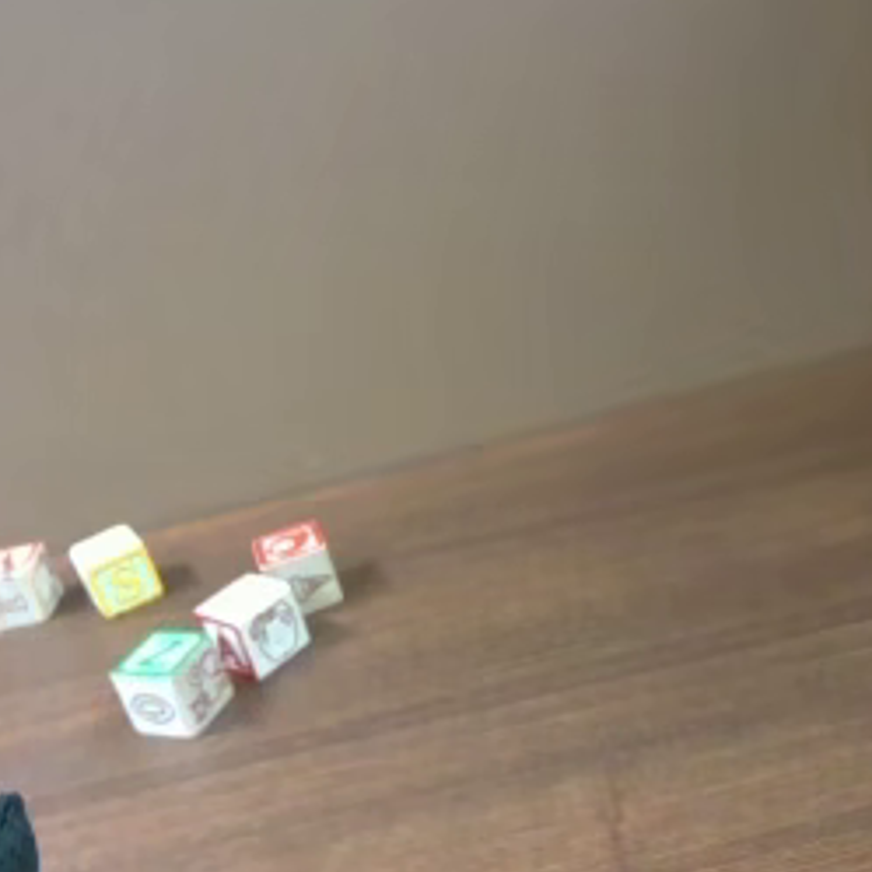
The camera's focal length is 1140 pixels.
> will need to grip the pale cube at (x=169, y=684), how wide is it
roughly 39 millimetres
